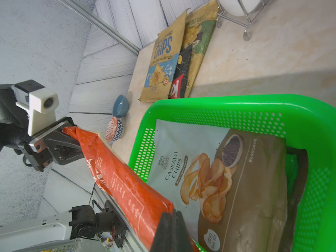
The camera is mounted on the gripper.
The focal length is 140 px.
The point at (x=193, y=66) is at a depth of forty-one centimetres.
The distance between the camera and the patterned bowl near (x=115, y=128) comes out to sixty-two centimetres.
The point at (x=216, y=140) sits twenty-five centimetres from the camera.
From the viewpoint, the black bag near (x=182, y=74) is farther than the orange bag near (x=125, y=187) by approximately thirty centimetres.
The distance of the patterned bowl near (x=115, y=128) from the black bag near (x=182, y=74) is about thirty-seven centimetres.
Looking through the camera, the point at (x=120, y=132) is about sixty-four centimetres away.
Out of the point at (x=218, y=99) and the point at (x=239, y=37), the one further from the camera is the point at (x=239, y=37).
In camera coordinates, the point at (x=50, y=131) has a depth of twenty-six centimetres.
